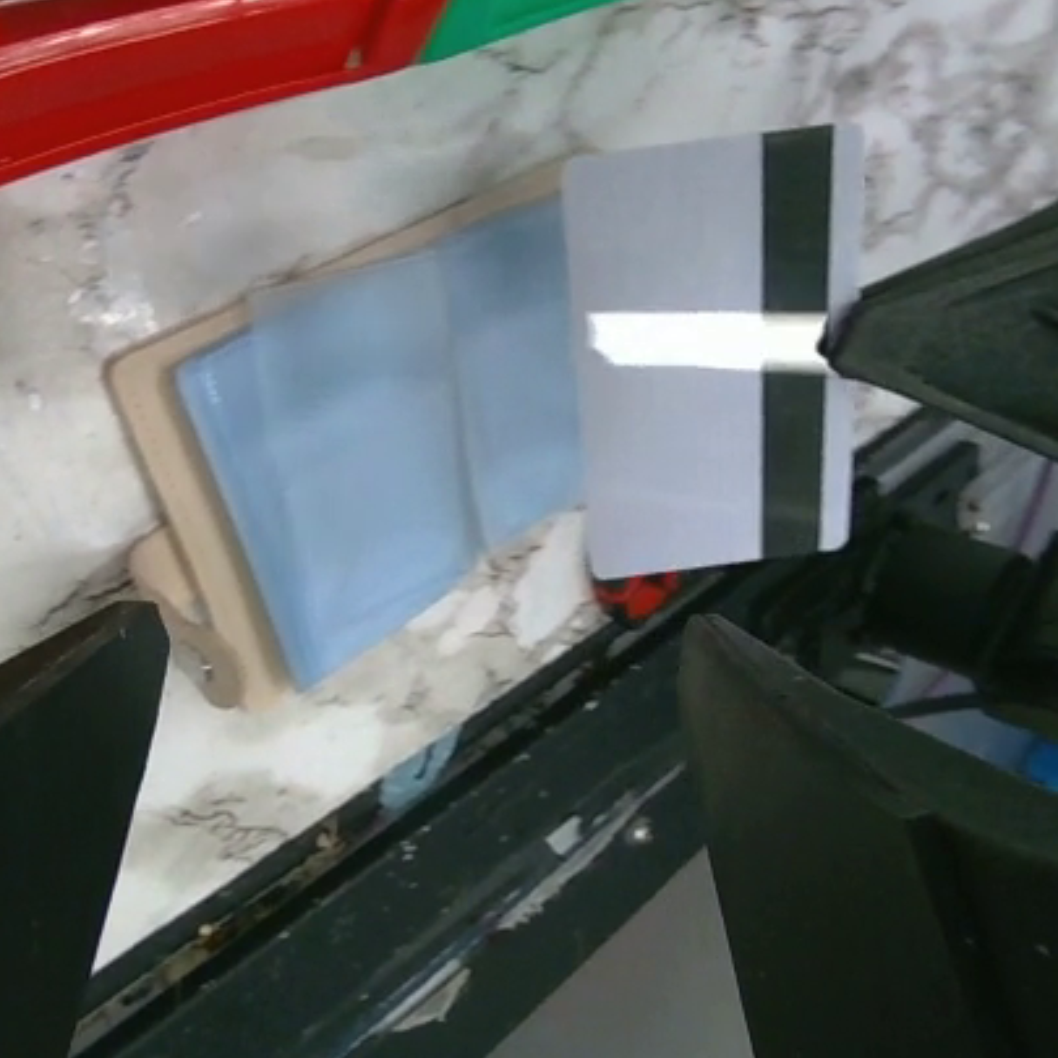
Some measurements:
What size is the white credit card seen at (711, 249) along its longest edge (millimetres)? 82
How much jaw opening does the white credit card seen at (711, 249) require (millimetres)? 46
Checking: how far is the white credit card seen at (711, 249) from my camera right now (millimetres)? 189
